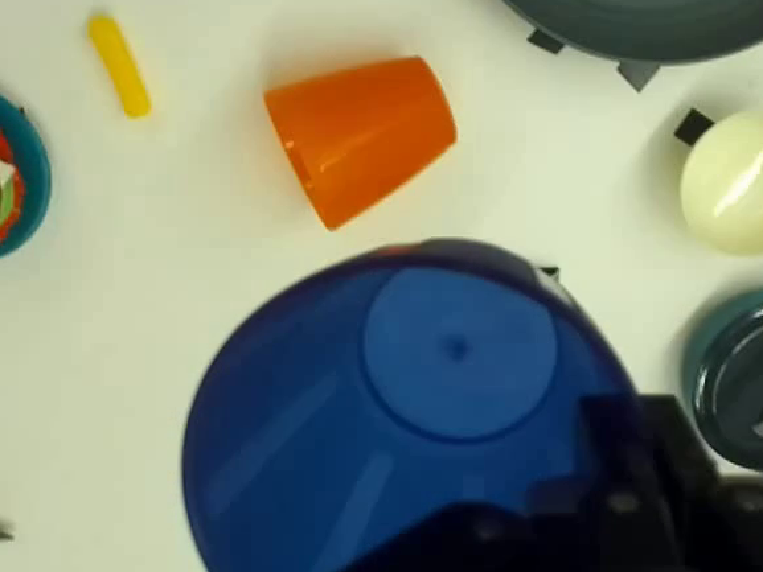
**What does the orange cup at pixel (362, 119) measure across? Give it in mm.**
86 mm

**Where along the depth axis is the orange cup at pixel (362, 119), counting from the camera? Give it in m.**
0.477 m

